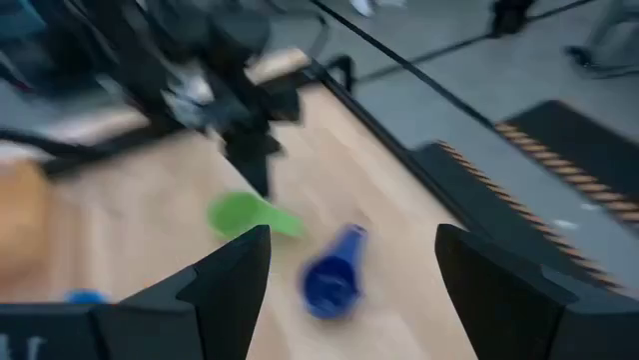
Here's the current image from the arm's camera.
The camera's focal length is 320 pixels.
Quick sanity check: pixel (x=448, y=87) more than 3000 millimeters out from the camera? no
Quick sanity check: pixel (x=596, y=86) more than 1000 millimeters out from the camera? yes
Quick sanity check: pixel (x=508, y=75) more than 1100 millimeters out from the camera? yes
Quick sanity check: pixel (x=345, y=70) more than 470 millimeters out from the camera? yes
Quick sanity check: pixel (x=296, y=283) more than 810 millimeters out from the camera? no
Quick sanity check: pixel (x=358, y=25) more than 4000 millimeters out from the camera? no
